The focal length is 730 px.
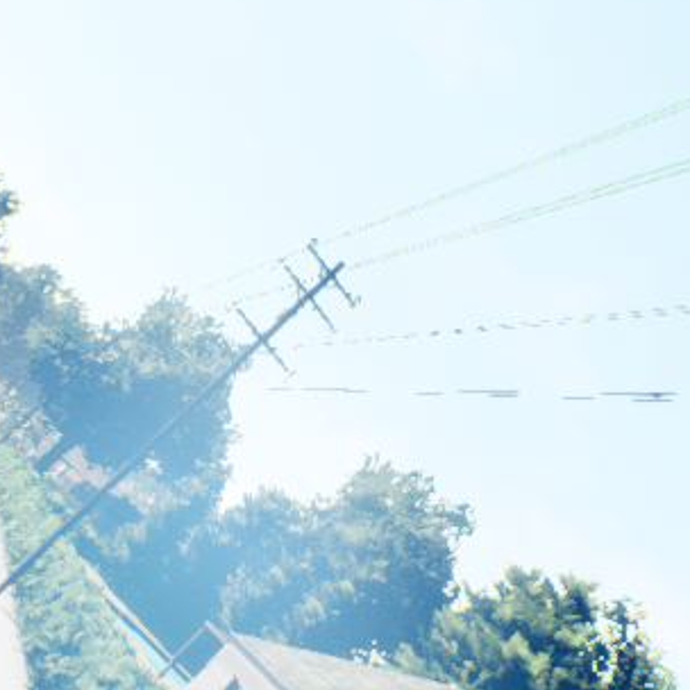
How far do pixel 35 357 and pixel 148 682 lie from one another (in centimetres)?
6128

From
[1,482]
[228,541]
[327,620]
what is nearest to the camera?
[1,482]

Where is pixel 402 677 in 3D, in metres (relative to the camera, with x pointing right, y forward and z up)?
(2.00, 25.88, -12.24)

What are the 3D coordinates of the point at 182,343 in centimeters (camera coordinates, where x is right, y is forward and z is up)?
(-1516, 6519, -13)

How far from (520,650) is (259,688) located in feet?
103

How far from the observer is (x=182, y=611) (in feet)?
161

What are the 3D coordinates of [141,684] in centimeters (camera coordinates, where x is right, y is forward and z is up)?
(-346, 1131, -577)

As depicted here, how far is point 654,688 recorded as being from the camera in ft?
241

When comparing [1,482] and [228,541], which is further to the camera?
[228,541]

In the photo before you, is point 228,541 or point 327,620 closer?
point 228,541

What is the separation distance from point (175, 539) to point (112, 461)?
16600 mm

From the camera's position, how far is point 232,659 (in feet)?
85.6

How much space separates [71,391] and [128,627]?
30352mm

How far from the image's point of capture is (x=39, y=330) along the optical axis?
220ft

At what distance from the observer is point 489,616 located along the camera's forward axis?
55043 mm

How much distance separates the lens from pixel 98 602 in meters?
14.4

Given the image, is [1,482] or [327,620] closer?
[1,482]

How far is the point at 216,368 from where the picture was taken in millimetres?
75219

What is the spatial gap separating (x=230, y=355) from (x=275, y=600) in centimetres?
2525

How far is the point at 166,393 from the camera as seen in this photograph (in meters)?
63.7

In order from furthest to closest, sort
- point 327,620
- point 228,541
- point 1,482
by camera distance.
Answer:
point 327,620 > point 228,541 > point 1,482

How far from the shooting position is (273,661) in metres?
24.9

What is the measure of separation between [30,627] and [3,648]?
1527 mm
